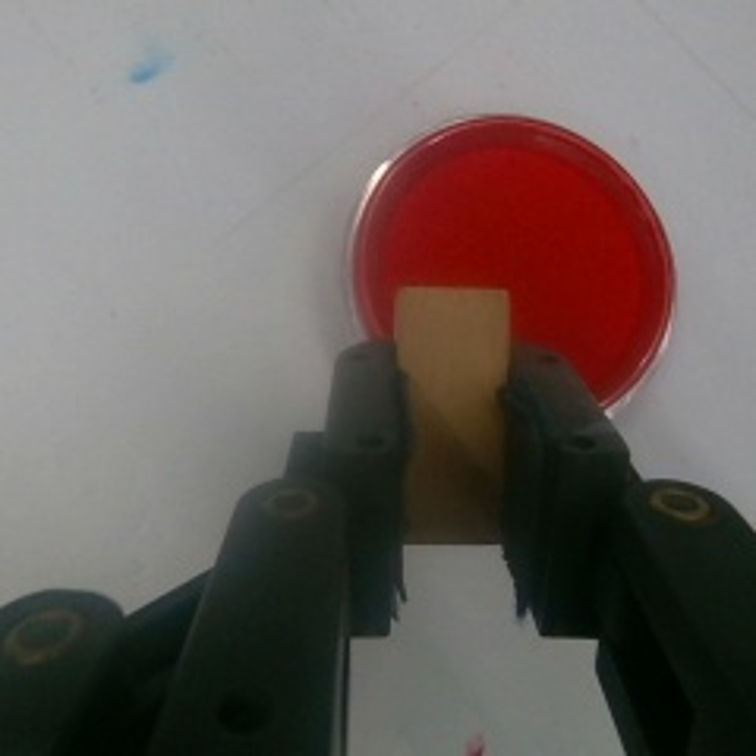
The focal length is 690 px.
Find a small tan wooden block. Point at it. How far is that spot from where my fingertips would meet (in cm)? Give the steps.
Where the fingertips would meet: pixel (443, 417), depth ≈ 11.2 cm
Small tan wooden block: pixel (452, 322), depth ≈ 10.1 cm
Ahead = object depth - fingertip depth = 10.1 - 11.2 = -1.1 cm
Right of the fingertips ≈ 0.0 cm
Down from the fingertips ≈ -1.5 cm
Straight-line distance = √(ahead² + right² + down²) = √((-1.1)² + 0.0² + (-1.5)²) = 1.9 cm
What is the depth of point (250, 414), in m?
0.161
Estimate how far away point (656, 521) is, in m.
0.069
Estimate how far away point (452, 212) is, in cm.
16.2
